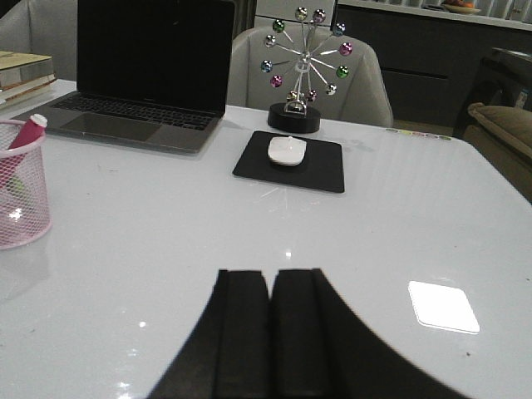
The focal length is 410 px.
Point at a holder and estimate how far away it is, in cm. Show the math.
Pixel: (21, 194)
Opposite edges: (25, 121), (25, 244)
Size in the image = 244 - 121 = 123 px
Real size ~ 11.7 cm
Distance = focal length * real size / size in the image = 410 * 11.7 / 123 = 39.0 cm
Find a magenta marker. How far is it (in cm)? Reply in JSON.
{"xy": [24, 135], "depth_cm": 37.8}
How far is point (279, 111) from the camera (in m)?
0.797
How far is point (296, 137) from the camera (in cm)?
77.0
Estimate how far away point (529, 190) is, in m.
1.204
